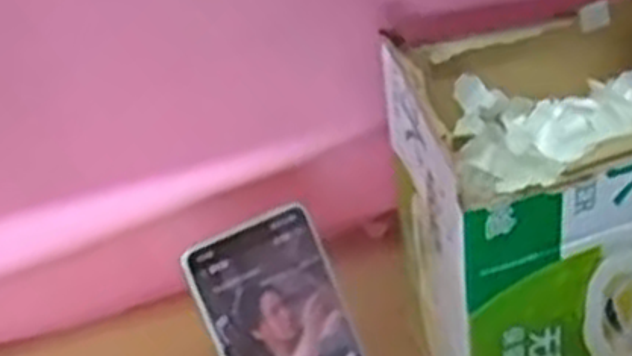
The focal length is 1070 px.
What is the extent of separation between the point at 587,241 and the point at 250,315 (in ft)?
0.630

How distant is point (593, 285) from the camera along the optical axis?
1.815 feet

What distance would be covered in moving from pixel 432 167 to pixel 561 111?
133mm

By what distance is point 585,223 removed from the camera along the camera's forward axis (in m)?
0.525

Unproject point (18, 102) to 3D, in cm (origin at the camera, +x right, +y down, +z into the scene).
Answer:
(-18.6, -4.7, 69.5)

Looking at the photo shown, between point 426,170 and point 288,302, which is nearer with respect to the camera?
point 426,170

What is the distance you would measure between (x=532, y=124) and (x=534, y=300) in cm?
12.4

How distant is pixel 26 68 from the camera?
0.688 meters

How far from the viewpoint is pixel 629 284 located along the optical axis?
560 millimetres

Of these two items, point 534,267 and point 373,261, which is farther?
point 373,261

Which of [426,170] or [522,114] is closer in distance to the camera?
[426,170]

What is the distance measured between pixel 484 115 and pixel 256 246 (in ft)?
0.511

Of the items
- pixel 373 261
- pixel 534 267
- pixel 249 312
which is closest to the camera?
pixel 534 267

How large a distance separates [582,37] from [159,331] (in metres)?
0.395

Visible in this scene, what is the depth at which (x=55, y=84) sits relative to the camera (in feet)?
2.297

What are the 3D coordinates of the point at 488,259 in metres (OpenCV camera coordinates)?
(0.084, 0.040, 0.515)

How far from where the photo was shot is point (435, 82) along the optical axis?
62.0 cm

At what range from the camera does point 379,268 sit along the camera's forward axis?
0.769 meters

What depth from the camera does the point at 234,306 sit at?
1.955ft

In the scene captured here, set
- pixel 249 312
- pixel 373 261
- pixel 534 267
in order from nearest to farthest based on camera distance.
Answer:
pixel 534 267 → pixel 249 312 → pixel 373 261

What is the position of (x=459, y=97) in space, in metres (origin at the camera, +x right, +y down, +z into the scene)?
(0.085, -0.048, 0.628)

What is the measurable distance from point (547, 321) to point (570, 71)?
17.9cm

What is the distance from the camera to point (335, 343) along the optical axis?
624mm
